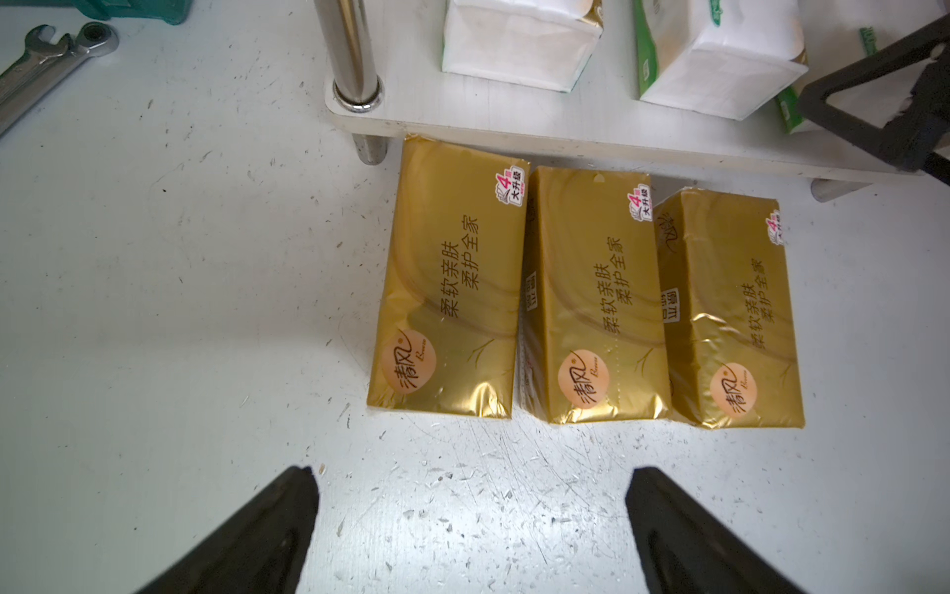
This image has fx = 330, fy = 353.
Up or down in the image: which way must the end gold box located at [720, 248] move to reach the white tissue pack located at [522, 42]?
1) up
2) down
1
For a robot that picked up the white tissue pack, which way would it carry it to reach the end gold box located at [720, 248], left or right in the frame?
1) left
2) right
2
